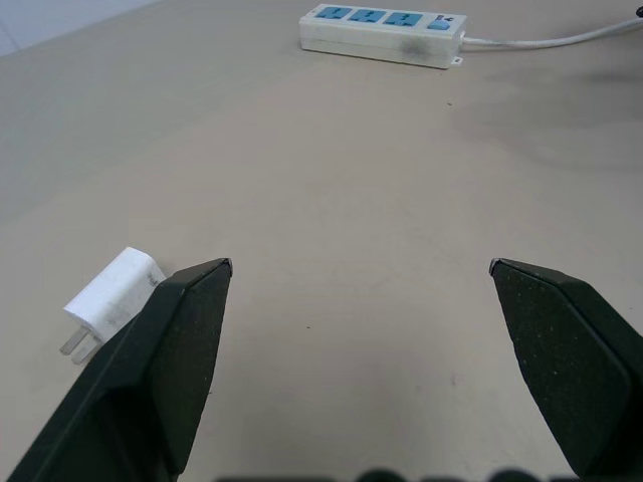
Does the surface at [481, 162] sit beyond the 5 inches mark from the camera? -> yep
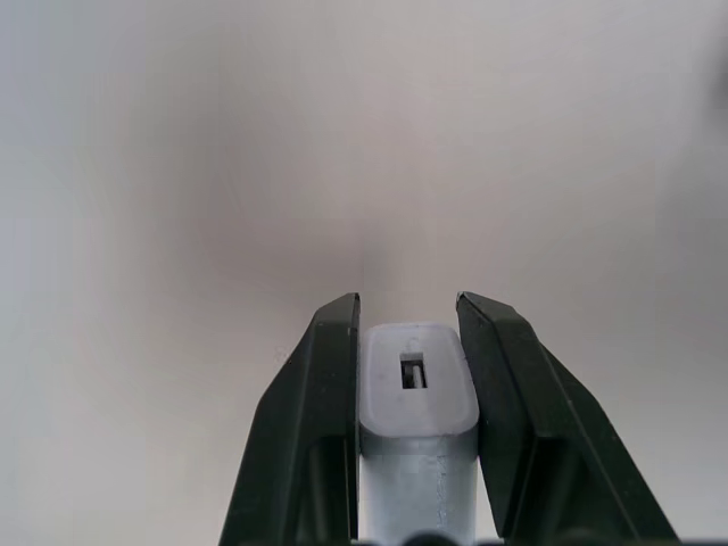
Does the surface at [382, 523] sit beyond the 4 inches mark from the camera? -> nope
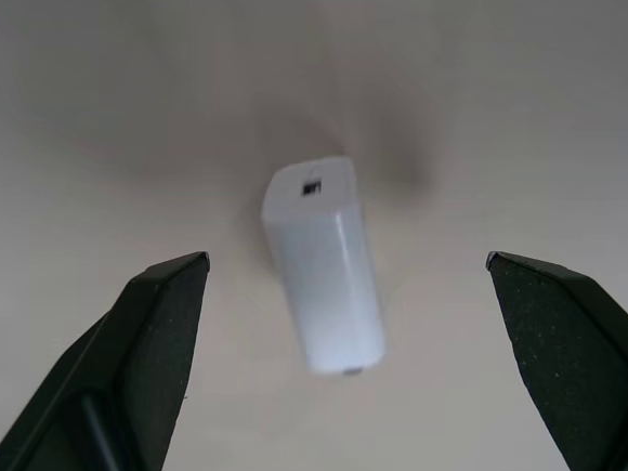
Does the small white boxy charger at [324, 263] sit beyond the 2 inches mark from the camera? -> yep
